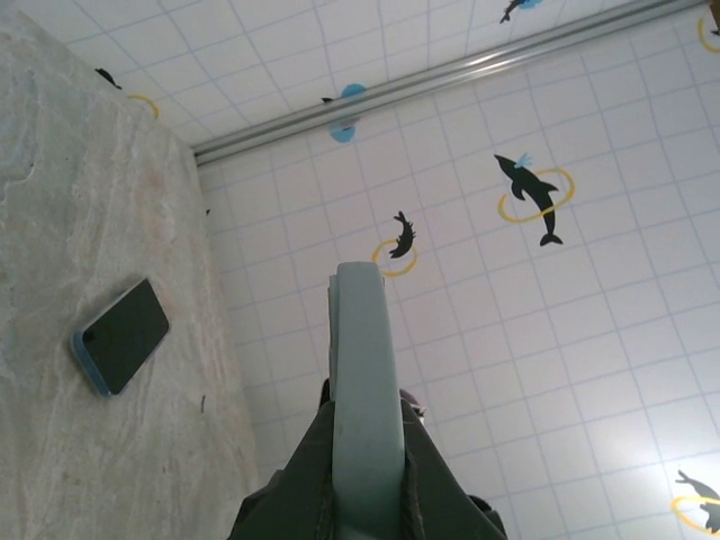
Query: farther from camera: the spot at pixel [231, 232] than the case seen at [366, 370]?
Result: Yes.
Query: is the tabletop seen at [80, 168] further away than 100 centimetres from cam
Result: No.
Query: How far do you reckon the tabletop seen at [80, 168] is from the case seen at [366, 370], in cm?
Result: 50.5 centimetres.
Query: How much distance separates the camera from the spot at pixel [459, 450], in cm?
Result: 73.3 centimetres.
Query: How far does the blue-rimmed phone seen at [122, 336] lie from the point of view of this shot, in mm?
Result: 436 millimetres.
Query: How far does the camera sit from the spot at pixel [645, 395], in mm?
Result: 707 millimetres.
